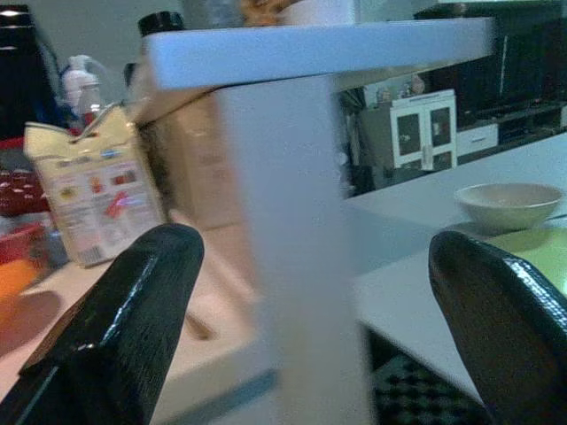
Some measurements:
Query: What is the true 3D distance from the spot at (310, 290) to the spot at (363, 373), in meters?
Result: 0.131
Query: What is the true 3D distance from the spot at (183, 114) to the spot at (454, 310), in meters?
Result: 0.327
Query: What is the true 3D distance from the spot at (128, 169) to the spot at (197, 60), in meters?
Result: 0.362
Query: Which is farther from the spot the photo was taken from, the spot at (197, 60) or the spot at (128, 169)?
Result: spot at (128, 169)
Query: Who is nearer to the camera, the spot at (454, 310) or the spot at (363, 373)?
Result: spot at (454, 310)
